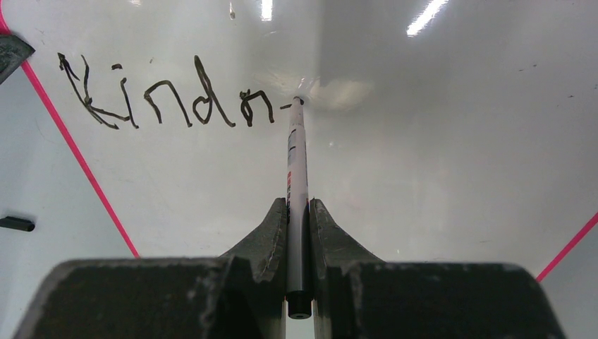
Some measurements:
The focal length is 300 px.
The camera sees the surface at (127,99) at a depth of 20.3 centimetres.
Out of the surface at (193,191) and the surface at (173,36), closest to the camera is the surface at (173,36).
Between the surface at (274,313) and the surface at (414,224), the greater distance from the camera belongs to the surface at (414,224).
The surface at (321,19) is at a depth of 16.4 centimetres.
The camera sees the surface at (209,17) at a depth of 16.7 centimetres.
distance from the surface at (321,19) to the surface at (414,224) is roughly 18.0 centimetres
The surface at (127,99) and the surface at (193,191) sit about 8.6 centimetres from each other.
